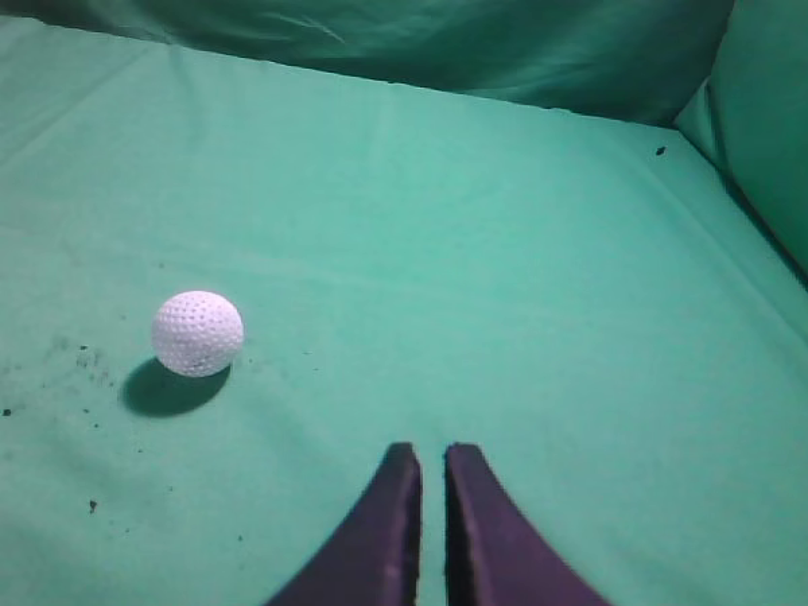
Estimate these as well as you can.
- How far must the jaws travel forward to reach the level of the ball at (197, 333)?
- 0.157 m
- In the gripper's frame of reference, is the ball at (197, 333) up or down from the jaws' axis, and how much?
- 0.058 m down
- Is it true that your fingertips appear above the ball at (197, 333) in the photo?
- no
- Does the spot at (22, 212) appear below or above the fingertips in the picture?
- above
